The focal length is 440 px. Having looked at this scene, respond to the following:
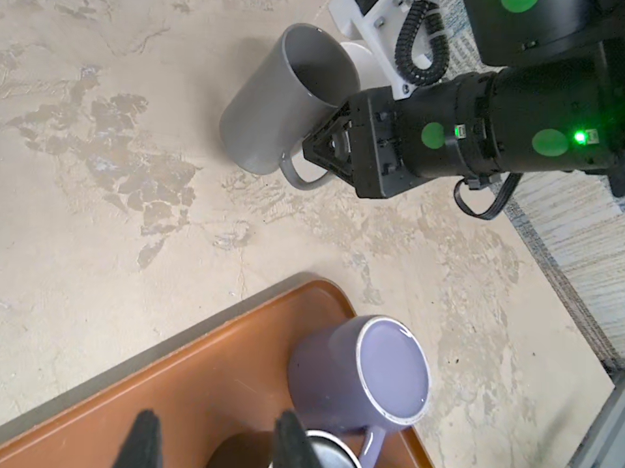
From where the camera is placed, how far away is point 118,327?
337 mm

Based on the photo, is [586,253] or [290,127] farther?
[586,253]

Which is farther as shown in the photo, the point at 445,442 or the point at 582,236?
the point at 582,236

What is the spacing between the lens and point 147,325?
35.1 centimetres

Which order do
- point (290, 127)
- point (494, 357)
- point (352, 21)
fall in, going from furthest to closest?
point (494, 357) > point (290, 127) > point (352, 21)

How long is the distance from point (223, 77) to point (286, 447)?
46.8cm

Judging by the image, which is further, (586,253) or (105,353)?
(586,253)

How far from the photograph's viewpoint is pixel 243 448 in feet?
1.046

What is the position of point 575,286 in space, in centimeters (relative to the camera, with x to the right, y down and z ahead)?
(37.8, 6.7, 74.4)

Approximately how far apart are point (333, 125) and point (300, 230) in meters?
0.160

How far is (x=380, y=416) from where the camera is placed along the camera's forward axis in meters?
0.342

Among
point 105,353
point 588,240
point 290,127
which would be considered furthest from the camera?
point 588,240

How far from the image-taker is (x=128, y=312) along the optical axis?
13.59 inches

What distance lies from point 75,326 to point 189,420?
11.2 cm

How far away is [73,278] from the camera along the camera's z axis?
328 mm

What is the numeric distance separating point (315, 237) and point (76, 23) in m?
0.331

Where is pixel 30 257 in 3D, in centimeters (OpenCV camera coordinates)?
(-22.2, 1.8, 31.3)

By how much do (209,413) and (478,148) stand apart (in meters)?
0.266

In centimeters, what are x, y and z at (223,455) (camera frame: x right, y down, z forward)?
(-6.9, 15.0, 33.0)

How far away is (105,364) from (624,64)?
35.5 cm

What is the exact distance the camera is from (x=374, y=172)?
0.286 m

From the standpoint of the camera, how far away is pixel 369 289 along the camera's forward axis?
0.502 metres

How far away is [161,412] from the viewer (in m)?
0.333
